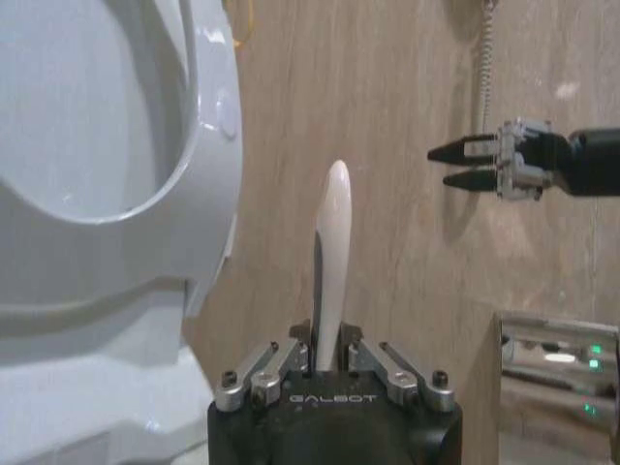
Q: distance from camera to the spot at (414, 169)?
A: approximately 64.6 centimeters
Q: Give me the direct distance from the spot at (98, 332) to the spot at (263, 153).
A: approximately 51.8 centimeters
Q: I want to know how far the spot at (395, 257) is from the spot at (214, 257).
A: approximately 37.1 centimeters
Q: Which of the spot at (214, 257) and the spot at (36, 124) is at the front, depth-wise?
A: the spot at (36, 124)
